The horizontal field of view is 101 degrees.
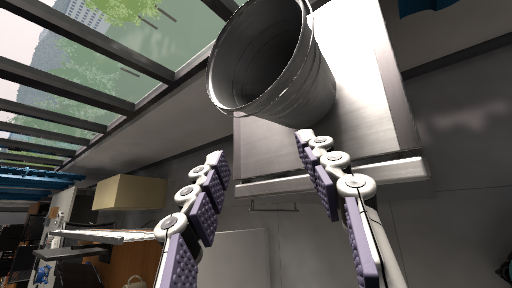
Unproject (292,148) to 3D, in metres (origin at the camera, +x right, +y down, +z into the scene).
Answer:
(0.108, 0.013, 0.629)

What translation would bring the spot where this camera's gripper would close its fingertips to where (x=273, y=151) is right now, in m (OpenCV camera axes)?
(0.051, 0.009, 0.522)

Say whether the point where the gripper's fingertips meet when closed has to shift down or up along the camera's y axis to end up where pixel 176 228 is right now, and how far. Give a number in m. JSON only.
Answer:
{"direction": "down", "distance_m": 0.022}

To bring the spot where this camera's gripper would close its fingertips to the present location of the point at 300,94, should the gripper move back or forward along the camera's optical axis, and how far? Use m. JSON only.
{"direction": "forward", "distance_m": 0.306}

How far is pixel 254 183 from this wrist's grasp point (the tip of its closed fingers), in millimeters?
561

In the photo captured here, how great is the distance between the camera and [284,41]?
58.7 centimetres

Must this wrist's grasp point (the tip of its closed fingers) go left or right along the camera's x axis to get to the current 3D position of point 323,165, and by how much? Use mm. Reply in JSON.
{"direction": "right", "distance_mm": 30}

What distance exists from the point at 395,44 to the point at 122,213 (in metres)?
3.996

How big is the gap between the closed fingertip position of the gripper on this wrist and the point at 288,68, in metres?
0.271

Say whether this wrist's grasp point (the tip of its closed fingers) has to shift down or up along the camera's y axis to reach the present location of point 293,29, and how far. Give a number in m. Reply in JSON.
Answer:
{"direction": "up", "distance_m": 0.301}

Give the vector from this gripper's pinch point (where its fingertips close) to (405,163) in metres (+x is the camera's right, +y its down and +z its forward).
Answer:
(0.310, 0.026, 0.297)

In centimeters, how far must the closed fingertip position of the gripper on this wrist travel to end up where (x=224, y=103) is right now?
39.1

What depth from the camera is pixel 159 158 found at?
2694mm

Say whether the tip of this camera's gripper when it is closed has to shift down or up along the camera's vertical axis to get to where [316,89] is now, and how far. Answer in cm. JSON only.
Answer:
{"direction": "up", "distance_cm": 13.9}

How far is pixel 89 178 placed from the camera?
12.464 ft

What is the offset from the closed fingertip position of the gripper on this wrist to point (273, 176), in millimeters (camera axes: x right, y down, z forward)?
(51, 88, 519)

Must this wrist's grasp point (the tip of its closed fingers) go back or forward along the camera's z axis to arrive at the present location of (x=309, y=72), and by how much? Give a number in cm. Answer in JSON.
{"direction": "forward", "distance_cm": 28.5}

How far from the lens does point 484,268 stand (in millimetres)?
887

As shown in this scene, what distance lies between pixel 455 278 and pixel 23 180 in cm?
451.0

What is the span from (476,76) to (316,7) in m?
0.912
